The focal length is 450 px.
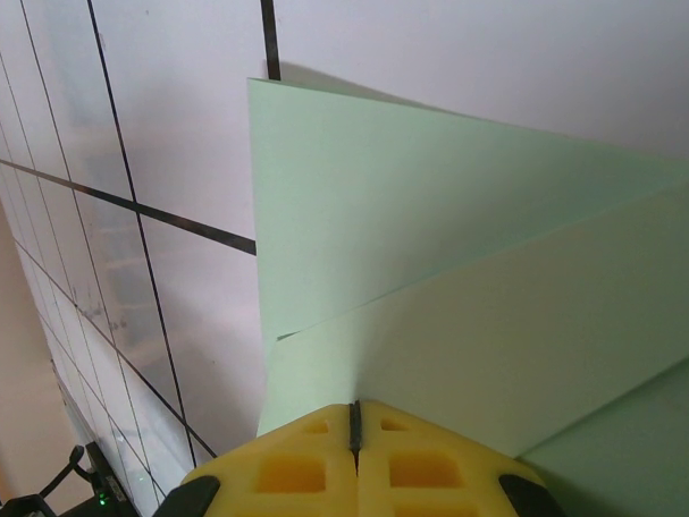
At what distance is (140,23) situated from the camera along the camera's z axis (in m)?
0.123

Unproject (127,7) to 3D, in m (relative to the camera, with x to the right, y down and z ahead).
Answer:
(-0.061, -0.070, 0.126)

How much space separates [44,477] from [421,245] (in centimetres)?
87.5

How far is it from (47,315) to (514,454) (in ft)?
1.934

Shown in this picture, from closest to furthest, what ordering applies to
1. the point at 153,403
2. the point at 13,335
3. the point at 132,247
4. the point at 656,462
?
the point at 656,462 → the point at 132,247 → the point at 153,403 → the point at 13,335

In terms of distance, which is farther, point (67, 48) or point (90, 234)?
point (90, 234)

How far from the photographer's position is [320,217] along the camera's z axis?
87 millimetres

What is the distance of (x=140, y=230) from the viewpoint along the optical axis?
173 mm

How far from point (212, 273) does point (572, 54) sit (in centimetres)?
11.0

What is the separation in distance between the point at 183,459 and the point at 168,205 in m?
0.147

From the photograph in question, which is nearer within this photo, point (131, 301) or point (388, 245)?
point (388, 245)

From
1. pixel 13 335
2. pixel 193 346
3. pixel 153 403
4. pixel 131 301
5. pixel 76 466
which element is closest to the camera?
pixel 193 346

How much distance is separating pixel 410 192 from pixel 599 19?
0.032 metres

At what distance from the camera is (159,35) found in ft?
0.382

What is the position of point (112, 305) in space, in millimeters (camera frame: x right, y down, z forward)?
(-127, 26, 245)

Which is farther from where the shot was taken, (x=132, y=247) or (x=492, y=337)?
(x=132, y=247)

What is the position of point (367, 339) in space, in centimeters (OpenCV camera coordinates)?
(0.4, 1.6, 8.7)

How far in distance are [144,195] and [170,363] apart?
0.250 ft

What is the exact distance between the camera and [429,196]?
6.7 cm

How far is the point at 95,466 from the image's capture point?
491 mm

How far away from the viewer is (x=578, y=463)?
60 millimetres

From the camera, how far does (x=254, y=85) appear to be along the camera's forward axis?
91mm

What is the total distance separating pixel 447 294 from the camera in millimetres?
69
